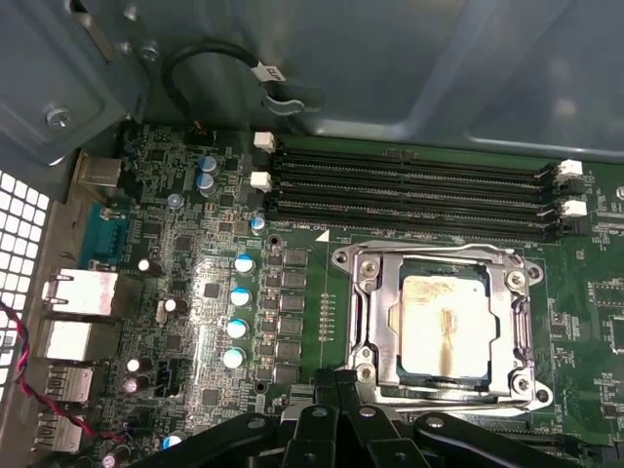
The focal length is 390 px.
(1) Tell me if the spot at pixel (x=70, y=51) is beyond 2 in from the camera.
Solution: Yep
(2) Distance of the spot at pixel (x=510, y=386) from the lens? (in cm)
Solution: I'd estimate 16.8 cm.
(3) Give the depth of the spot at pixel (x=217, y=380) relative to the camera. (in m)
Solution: About 0.168 m from the camera.
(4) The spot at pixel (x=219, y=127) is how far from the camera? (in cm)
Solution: Its depth is about 19.8 cm.
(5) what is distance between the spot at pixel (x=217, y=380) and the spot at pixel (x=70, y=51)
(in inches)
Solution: My estimate is 5.3 in.
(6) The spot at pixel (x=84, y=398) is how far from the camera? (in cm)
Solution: About 14.9 cm.
